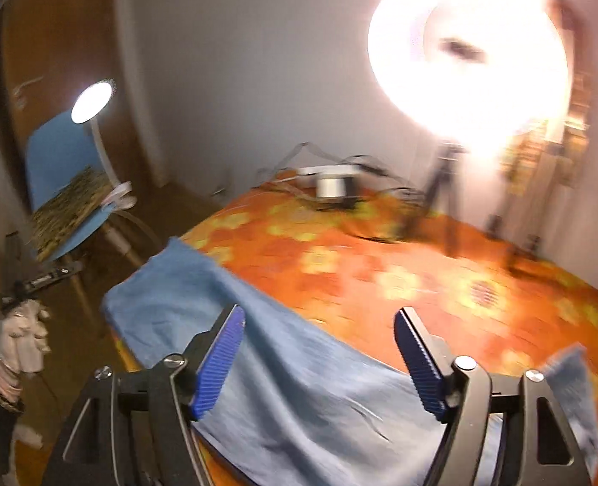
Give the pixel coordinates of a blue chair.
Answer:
[60,160]

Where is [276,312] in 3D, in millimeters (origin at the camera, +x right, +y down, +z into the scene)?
(-35, 107, 396)

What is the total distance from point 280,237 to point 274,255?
0.05 metres

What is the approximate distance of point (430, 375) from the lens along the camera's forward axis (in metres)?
0.07

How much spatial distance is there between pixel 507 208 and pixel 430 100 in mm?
267

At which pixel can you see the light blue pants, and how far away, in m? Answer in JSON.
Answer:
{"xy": [298, 390], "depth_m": 0.286}

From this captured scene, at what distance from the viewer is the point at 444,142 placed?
0.38m

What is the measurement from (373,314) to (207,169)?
108.7 cm

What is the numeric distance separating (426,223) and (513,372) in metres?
0.36

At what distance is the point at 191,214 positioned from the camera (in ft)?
4.30

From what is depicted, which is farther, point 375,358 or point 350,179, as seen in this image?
point 350,179

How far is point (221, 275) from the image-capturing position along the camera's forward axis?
44.4cm

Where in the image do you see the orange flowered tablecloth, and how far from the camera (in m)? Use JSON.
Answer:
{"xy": [400, 271], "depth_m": 0.434}

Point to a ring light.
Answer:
(468, 58)

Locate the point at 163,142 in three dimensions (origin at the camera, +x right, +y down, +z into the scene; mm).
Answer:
(-845, -617, 1387)

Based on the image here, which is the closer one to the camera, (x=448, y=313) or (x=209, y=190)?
(x=448, y=313)

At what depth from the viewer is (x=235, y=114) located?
827mm

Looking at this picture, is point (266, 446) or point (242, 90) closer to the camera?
point (266, 446)

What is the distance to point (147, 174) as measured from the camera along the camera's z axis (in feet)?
4.98

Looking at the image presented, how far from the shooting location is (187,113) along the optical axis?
103.2 centimetres

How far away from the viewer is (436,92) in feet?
1.25
